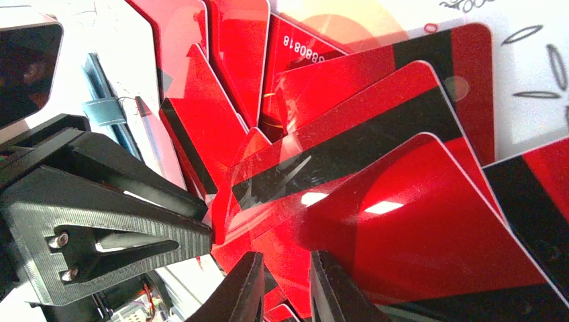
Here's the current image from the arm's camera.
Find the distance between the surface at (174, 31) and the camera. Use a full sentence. The surface at (174, 31) is at a depth of 4.7 inches.
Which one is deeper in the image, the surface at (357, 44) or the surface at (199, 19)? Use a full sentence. Of the surface at (199, 19) and the surface at (357, 44), the one sitting further away is the surface at (199, 19).
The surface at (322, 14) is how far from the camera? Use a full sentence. The camera sees the surface at (322, 14) at a depth of 2.8 inches.
